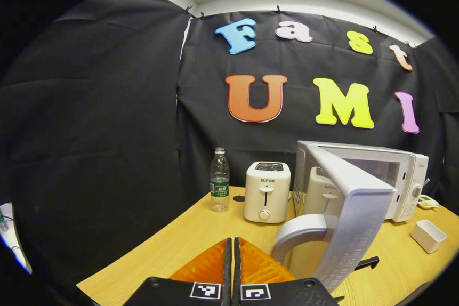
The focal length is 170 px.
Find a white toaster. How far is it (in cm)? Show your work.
Pixel: (266, 185)
Endpoints: (245, 190), (288, 193)
Apparent size = √((288 - 245)² + (193 - 190)²) = 43 px
True size ≈ 11.0 cm
Depth = focal length × true size / apparent size = 170 × 11.0 / 43 = 43.5 cm
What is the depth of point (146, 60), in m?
0.56
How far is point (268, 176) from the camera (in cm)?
41.0
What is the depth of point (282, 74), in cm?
73.0
